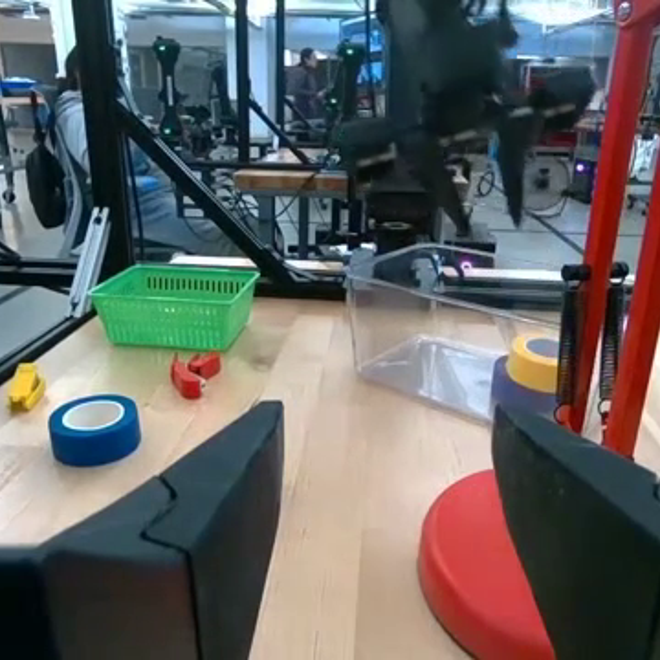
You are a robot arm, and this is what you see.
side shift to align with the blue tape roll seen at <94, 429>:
left by 180 mm
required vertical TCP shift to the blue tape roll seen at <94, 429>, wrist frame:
down by 155 mm
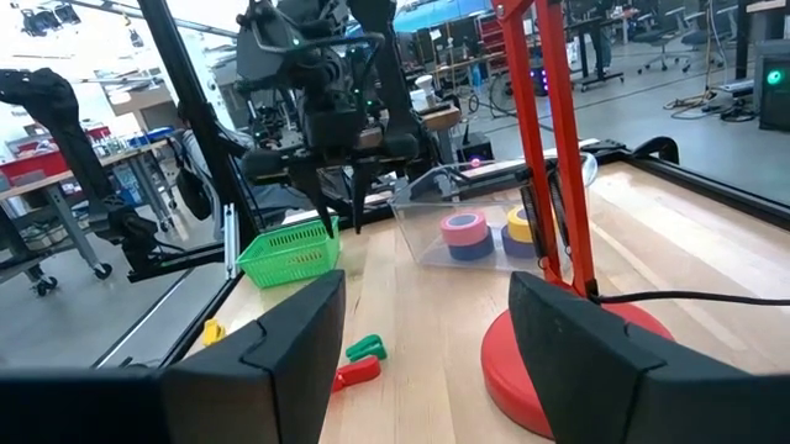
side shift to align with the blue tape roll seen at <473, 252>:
right by 88 mm
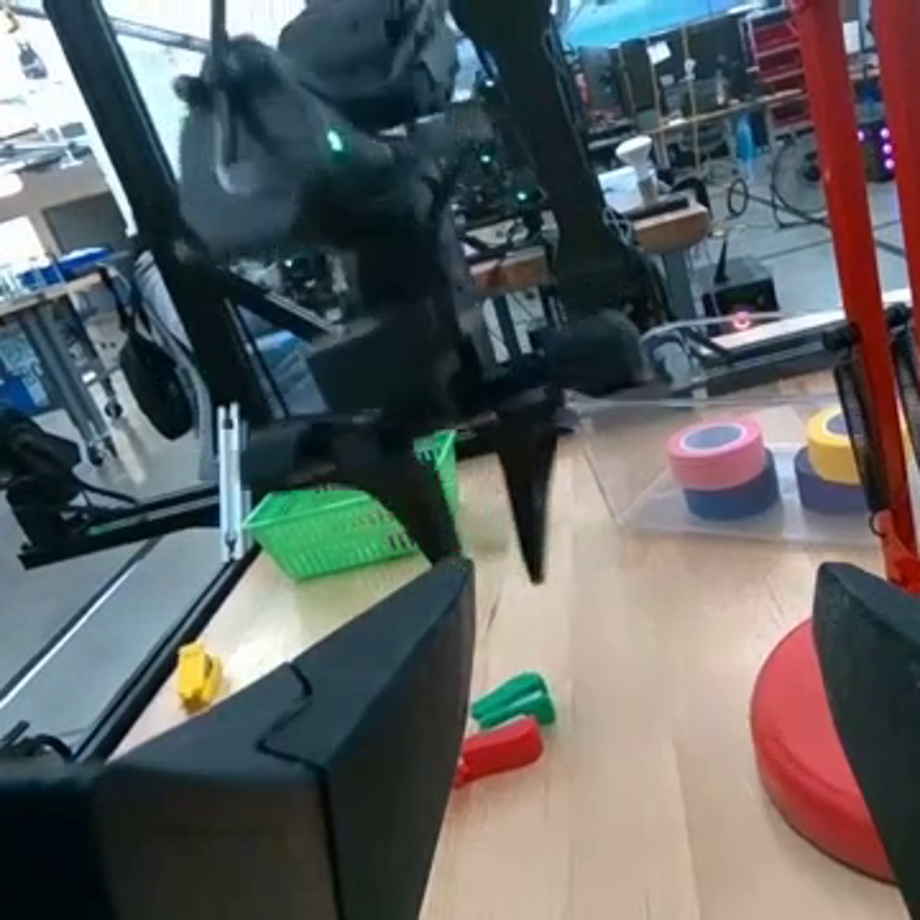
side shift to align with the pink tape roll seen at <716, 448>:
right by 71 mm
